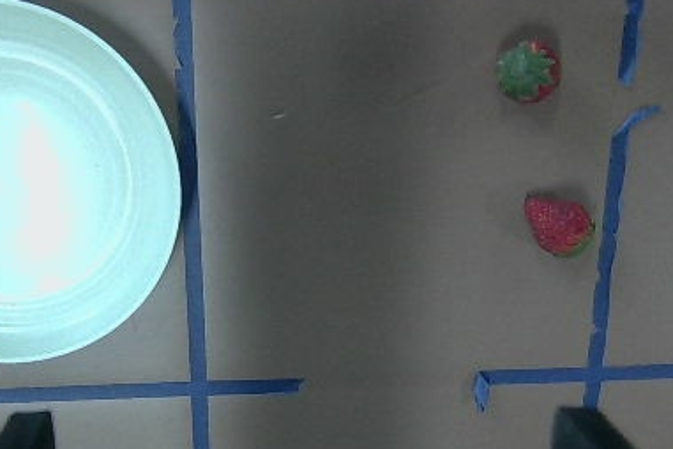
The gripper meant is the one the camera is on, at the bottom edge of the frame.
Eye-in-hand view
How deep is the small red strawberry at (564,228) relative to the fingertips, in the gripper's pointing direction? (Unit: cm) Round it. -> 29 cm
